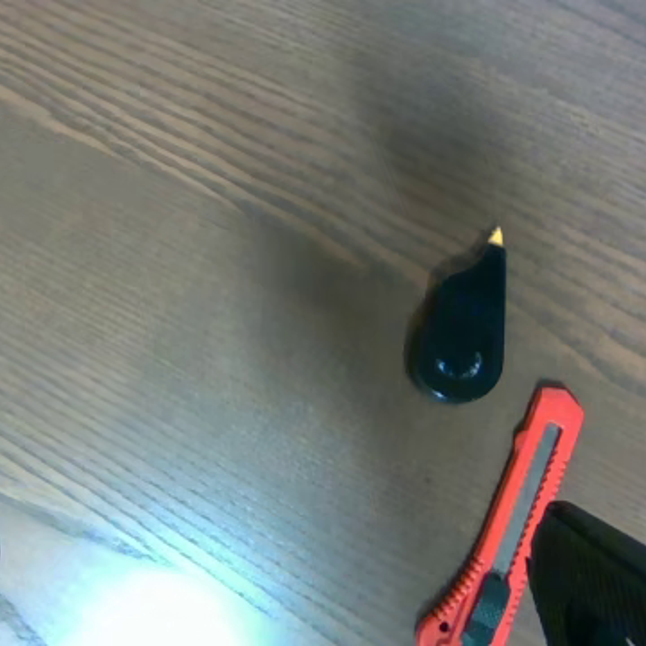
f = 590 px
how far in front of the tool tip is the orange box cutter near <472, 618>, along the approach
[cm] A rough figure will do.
approx. 11 cm
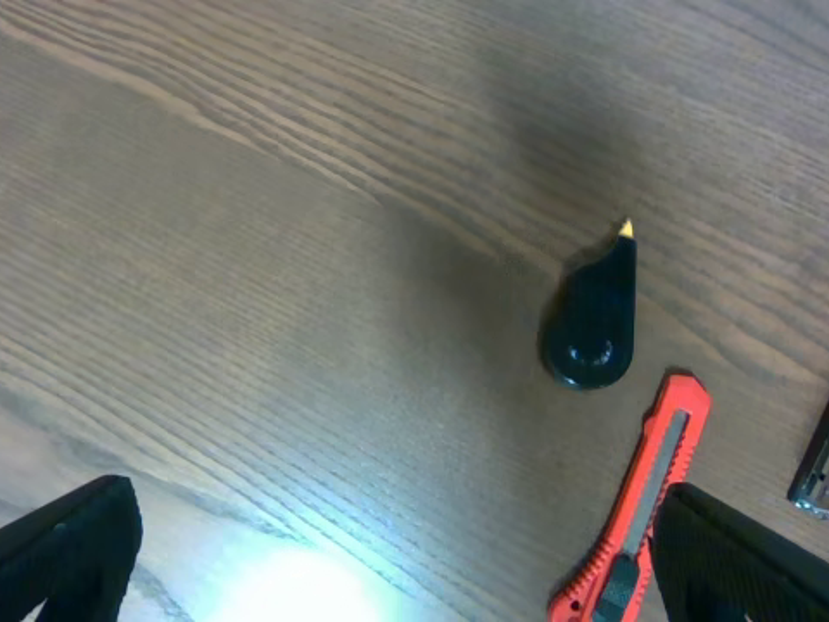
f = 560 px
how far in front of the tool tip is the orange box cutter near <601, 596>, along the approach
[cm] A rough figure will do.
approx. 11 cm
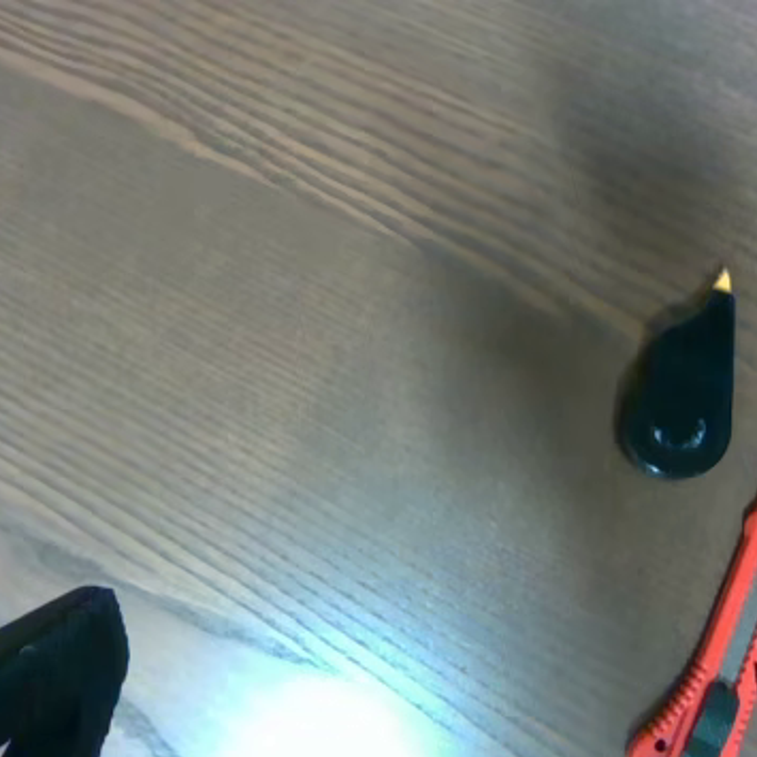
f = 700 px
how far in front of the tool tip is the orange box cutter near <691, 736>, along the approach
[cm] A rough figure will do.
approx. 11 cm
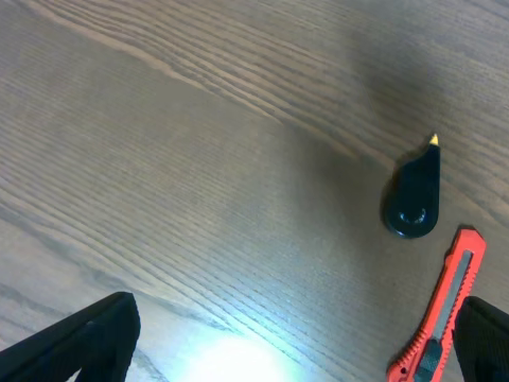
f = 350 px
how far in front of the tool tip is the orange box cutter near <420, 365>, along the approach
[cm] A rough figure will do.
approx. 11 cm
